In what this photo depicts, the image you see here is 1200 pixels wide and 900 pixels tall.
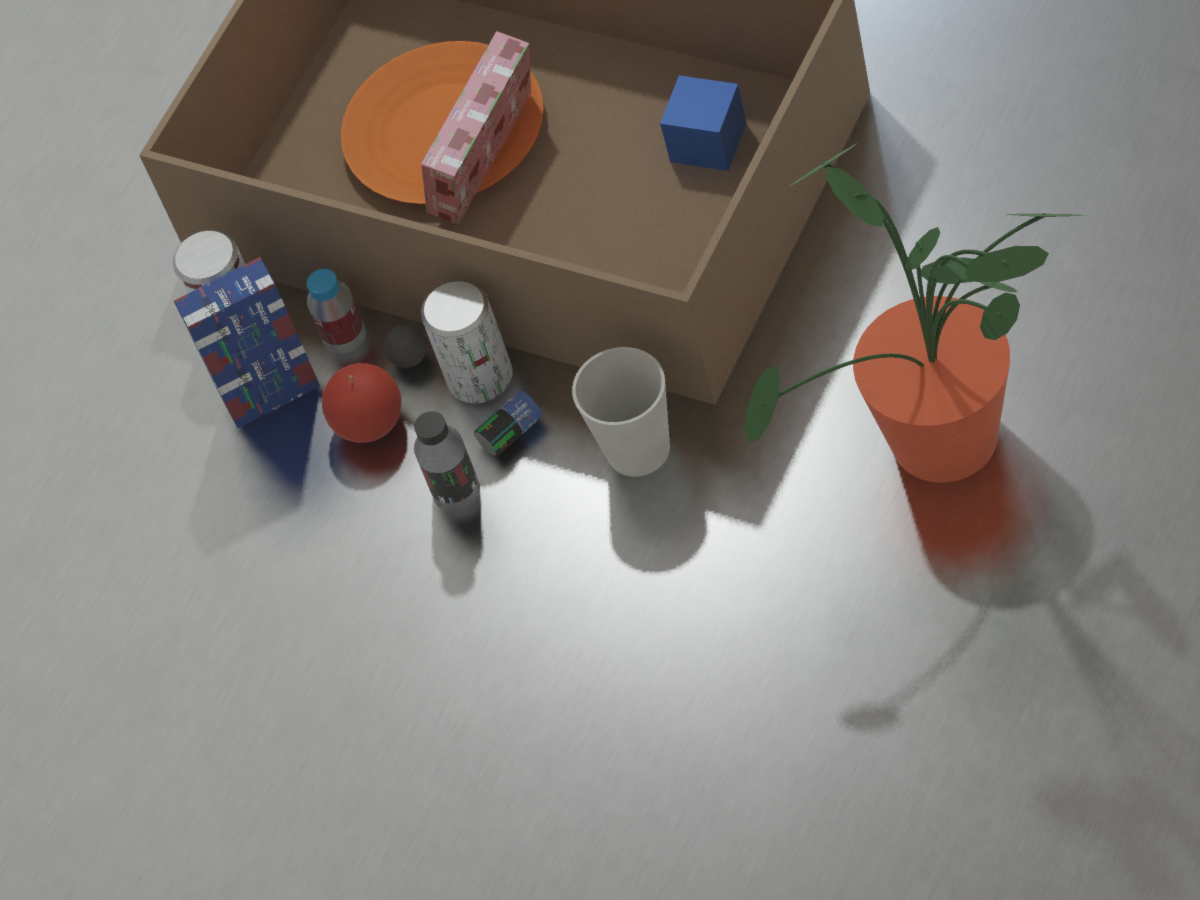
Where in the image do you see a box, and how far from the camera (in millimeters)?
(476, 128), 3211 millimeters

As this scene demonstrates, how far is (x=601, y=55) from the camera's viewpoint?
337.5 cm

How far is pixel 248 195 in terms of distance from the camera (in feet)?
10.377

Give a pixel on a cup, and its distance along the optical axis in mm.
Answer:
(625, 408), 3092 mm

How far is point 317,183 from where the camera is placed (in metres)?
3.349

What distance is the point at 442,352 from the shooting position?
309.4cm

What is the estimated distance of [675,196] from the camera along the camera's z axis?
10.678 ft

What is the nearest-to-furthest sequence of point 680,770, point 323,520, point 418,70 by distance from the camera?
point 680,770 → point 323,520 → point 418,70

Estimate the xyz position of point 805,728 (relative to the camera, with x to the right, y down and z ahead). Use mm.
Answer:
(185, 250, 2899)

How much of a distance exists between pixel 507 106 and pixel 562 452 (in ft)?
1.278

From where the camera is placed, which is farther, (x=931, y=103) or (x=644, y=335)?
(x=931, y=103)

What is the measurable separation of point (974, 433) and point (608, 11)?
2.262 feet

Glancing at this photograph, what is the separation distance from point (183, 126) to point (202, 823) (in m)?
0.725

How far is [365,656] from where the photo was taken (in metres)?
3.024

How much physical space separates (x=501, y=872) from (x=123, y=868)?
35.5 centimetres

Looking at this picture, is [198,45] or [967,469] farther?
[198,45]

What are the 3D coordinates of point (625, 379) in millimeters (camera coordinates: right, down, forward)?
(24, -67, 3061)

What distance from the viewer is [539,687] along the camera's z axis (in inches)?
117.00

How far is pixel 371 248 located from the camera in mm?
3145
